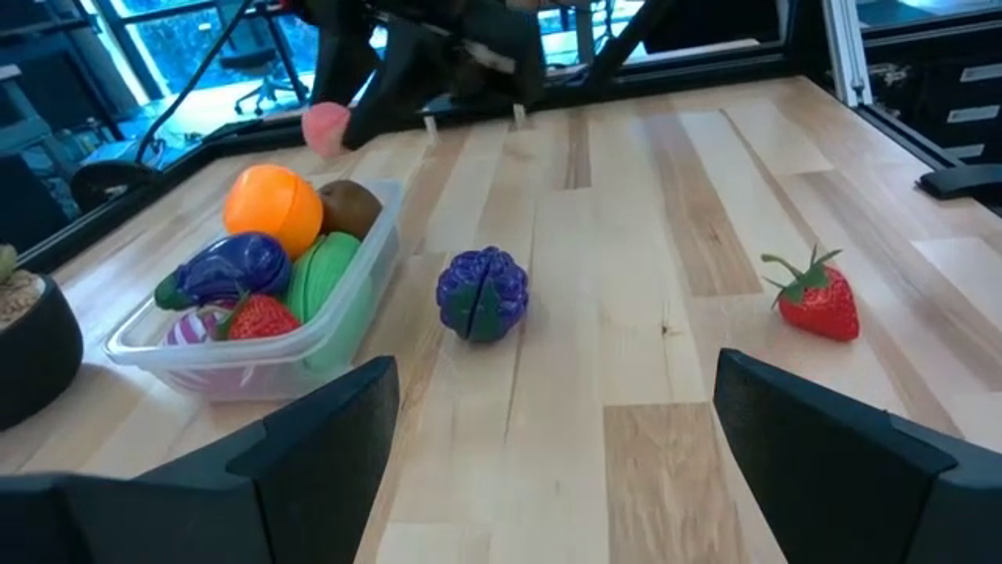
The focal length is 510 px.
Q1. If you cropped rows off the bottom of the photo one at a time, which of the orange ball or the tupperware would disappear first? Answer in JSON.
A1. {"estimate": "the tupperware"}

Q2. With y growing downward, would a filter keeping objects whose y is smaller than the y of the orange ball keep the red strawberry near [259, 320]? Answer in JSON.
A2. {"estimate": "no"}

